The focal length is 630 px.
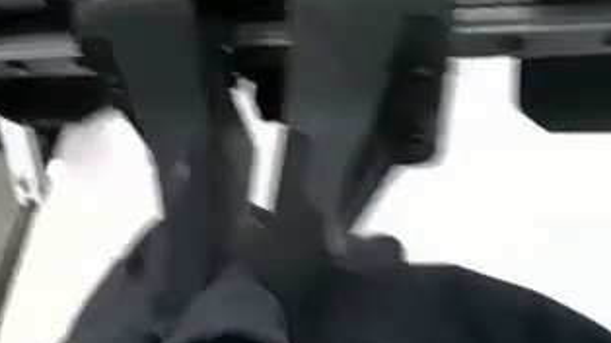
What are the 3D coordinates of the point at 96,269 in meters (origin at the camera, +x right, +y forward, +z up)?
(-0.144, 0.416, -0.067)

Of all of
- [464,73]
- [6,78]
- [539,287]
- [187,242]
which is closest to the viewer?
[187,242]

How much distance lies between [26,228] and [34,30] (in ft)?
1.222

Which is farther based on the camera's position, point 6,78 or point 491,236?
point 491,236

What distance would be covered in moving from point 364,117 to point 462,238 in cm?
24.3

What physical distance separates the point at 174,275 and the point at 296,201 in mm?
26

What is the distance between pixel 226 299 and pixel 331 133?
1.61 inches

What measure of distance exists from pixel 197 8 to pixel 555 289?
0.240m

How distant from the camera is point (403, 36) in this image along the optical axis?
0.126 metres

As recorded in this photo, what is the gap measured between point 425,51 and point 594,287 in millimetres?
217

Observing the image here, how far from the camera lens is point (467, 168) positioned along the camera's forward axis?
393 millimetres

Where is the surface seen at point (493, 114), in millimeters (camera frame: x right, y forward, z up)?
(117, 429, 35)

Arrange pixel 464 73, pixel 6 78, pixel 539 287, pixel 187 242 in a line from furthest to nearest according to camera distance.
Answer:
pixel 464 73 > pixel 539 287 > pixel 6 78 > pixel 187 242

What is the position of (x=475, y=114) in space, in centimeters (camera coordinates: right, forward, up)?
(10.8, 43.3, 3.6)

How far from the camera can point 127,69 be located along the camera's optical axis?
5.04 inches

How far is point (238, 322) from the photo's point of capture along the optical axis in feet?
0.278

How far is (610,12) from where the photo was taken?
0.463ft

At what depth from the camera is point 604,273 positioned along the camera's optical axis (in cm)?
30.7

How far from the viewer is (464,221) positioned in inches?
14.18

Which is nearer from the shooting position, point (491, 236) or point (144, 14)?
point (144, 14)

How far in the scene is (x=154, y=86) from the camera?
12.5cm

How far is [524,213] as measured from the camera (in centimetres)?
35.2
